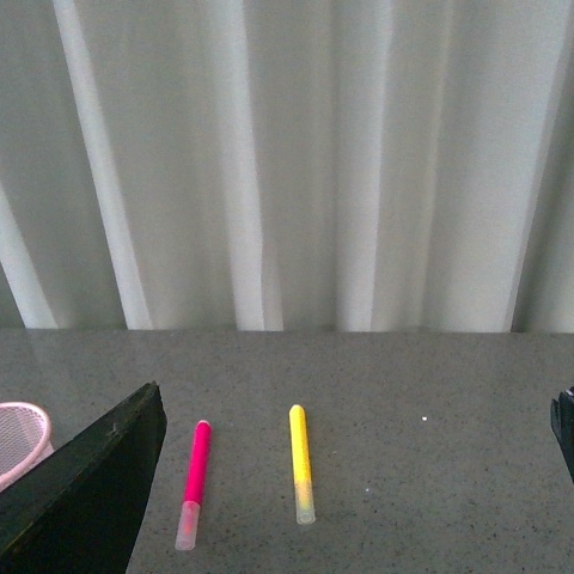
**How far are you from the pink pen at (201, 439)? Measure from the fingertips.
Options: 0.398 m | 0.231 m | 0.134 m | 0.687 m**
0.398 m

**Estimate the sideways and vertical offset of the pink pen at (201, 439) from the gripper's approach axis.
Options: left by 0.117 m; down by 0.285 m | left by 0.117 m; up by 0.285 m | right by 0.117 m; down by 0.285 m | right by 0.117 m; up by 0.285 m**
left by 0.117 m; down by 0.285 m

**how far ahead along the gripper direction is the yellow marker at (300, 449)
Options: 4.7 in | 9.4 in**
9.4 in

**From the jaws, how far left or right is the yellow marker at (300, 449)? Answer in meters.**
Left by 0.020 m

